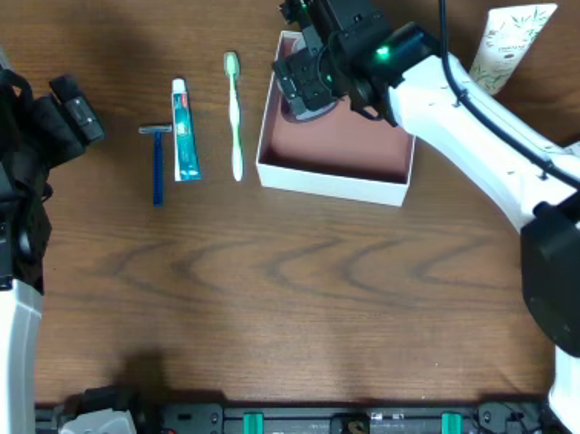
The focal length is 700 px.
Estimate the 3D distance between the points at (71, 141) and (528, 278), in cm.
41.4
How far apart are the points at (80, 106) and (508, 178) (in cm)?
39.0
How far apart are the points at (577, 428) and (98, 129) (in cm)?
53.2
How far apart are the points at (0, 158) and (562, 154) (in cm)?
41.5
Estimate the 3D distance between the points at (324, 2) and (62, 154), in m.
0.282
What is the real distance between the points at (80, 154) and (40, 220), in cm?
14.0
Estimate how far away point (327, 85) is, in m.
0.757
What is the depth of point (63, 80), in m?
0.642
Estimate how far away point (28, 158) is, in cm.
57.4
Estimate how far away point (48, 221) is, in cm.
53.8
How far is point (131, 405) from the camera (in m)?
0.700
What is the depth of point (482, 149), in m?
0.527
